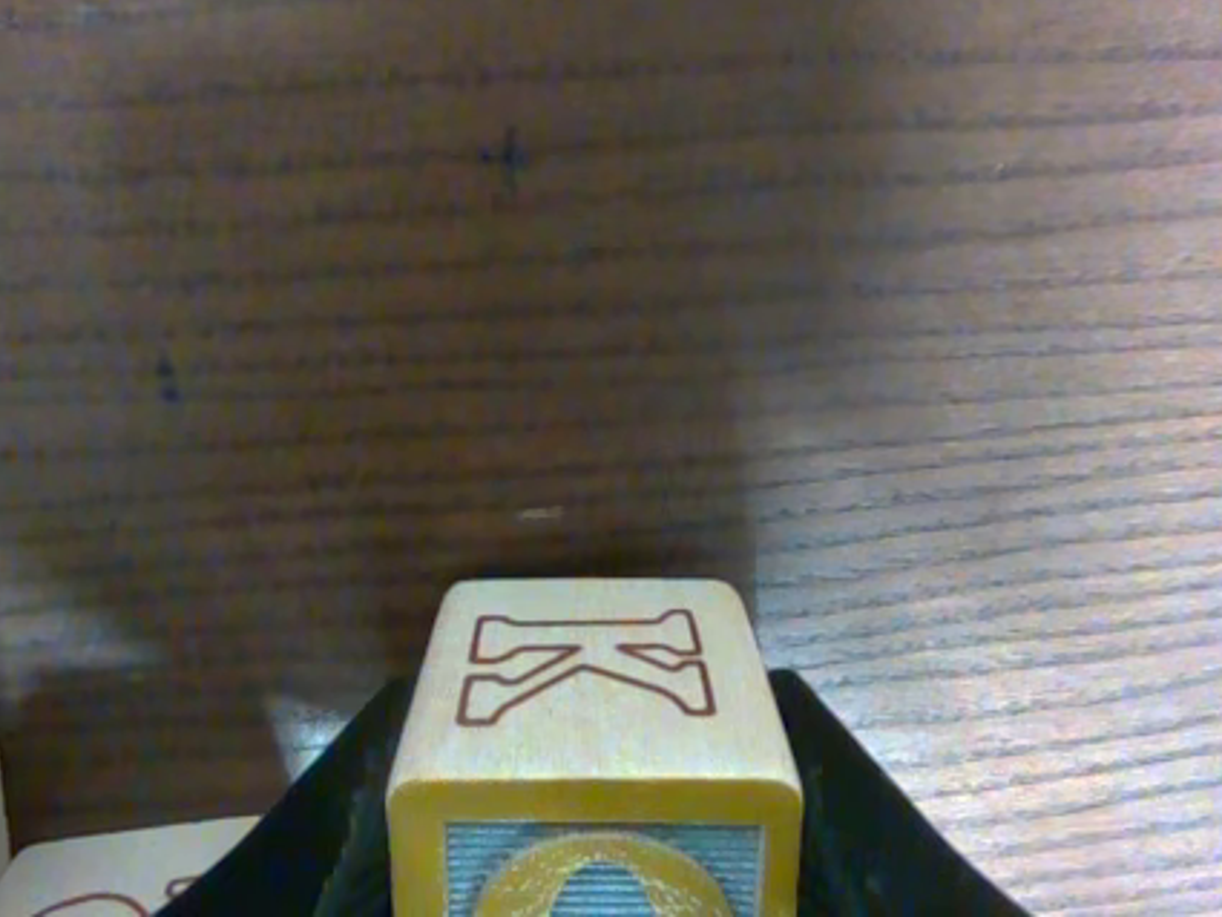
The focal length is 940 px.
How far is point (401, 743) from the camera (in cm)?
7.3
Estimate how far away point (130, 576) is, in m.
0.092
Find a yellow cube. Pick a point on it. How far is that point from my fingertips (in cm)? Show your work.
Where the fingertips would meet: at (566, 731), depth ≈ 9.5 cm
Yellow cube: at (599, 797), depth ≈ 6.8 cm
Forward = object depth − fingertip depth = 6.8 − 9.5 = -2.7 cm
Right of the fingertips ≈ 0.3 cm
Down from the fingertips ≈ -0.5 cm
Total distance = √(forward² + right² + down²) = √((-2.7)² + 0.3² + (-0.5)²) = 2.8 cm
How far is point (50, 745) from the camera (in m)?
0.095
